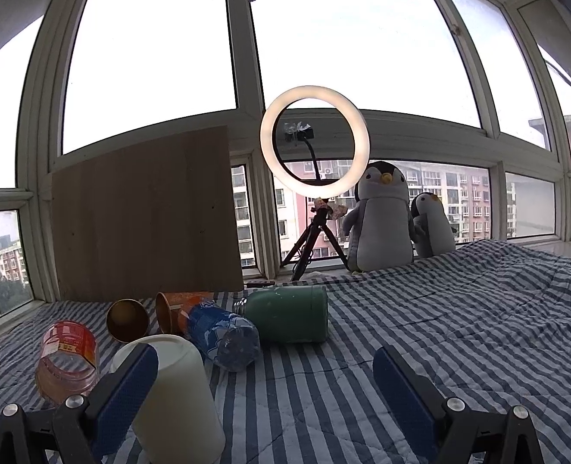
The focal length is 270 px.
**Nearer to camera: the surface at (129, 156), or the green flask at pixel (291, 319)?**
the green flask at pixel (291, 319)

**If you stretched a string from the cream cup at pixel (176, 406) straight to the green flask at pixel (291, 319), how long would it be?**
20.1 centimeters

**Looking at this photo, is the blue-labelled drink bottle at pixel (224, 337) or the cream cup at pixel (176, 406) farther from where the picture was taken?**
the blue-labelled drink bottle

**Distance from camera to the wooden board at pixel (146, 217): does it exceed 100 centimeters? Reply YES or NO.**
NO

